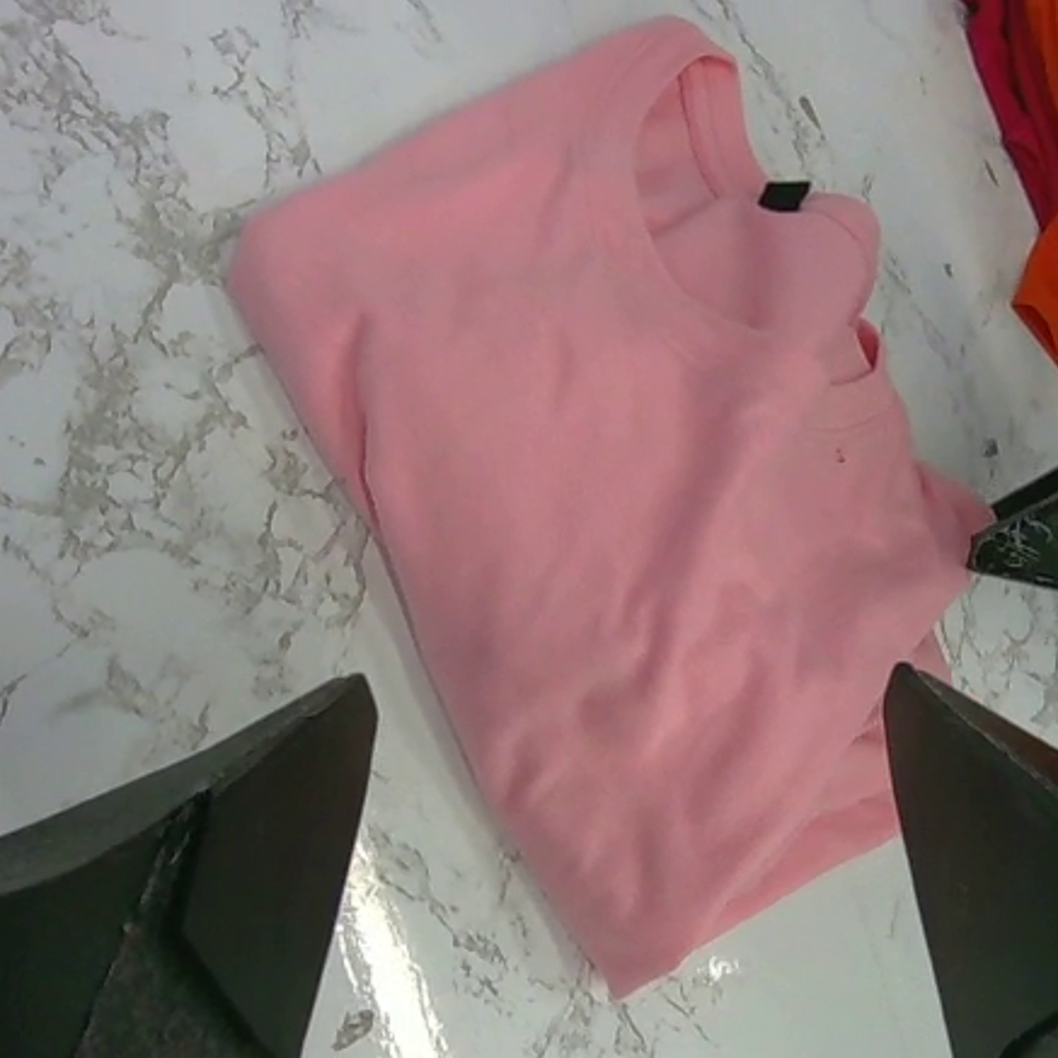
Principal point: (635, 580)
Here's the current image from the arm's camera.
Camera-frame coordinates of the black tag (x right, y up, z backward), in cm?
(4.9, 13.1, -32.2)
